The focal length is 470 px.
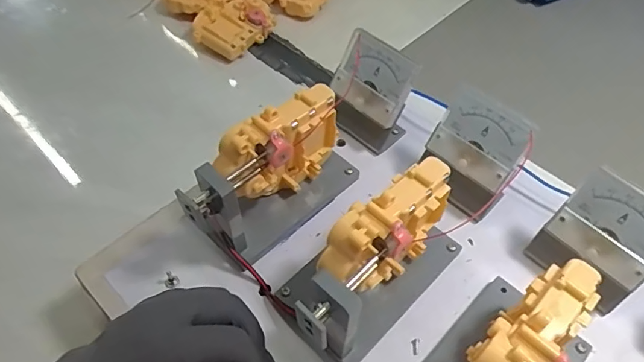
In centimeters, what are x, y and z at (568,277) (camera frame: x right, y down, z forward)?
(13.0, 5.1, 24.8)

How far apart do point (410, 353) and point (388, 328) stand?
20mm

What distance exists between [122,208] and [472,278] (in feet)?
1.137

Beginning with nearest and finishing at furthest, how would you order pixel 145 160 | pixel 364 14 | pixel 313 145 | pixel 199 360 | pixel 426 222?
pixel 199 360 → pixel 426 222 → pixel 313 145 → pixel 145 160 → pixel 364 14

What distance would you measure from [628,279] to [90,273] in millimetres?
354

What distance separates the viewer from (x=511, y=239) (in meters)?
0.356

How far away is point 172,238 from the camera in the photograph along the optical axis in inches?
13.53

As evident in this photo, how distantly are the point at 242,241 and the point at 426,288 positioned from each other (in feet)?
0.430

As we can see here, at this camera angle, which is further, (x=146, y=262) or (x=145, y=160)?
(x=145, y=160)

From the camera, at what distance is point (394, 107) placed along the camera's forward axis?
0.364 m

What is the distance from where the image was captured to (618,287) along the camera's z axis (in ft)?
0.995

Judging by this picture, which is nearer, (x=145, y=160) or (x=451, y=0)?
(x=145, y=160)

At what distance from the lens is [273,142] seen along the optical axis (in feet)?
0.979

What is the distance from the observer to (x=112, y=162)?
48.6cm

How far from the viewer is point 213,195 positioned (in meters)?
0.283

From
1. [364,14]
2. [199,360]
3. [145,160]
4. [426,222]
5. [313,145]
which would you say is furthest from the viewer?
[364,14]

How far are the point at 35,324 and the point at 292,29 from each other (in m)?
0.425

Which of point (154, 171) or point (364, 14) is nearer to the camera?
point (154, 171)

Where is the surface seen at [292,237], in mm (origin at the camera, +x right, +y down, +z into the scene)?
(-22, 41, 347)

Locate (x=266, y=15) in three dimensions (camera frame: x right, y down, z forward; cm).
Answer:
(-6.7, -20.0, 57.1)

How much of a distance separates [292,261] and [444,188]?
12.1 cm

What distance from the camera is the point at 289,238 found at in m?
0.346

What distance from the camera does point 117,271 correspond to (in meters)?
0.327
